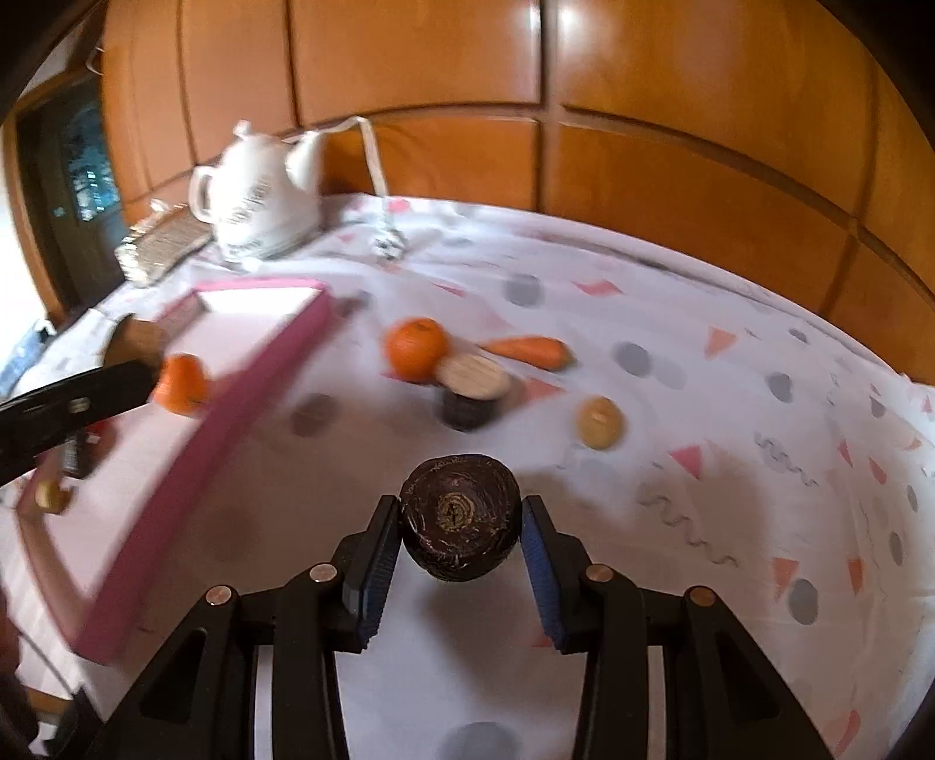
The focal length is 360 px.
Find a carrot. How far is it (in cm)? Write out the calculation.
Position in the image: (529, 349)
Endpoints: (490, 340), (572, 359)
Apparent size = √((572 − 490)² + (359 − 340)²) = 84 px
True size ≈ 5.6 cm
Depth = focal length × true size / apparent size = 360 × 5.6 / 84 = 24.0 cm
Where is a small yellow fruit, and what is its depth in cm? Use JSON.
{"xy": [599, 422], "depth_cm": 17.7}
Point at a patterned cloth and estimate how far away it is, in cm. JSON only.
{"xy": [730, 438], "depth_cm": 18.8}
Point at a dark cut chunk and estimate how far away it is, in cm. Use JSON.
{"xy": [473, 389], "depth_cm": 18.1}
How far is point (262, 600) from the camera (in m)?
0.069
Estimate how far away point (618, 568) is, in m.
0.139
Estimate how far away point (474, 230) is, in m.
0.379
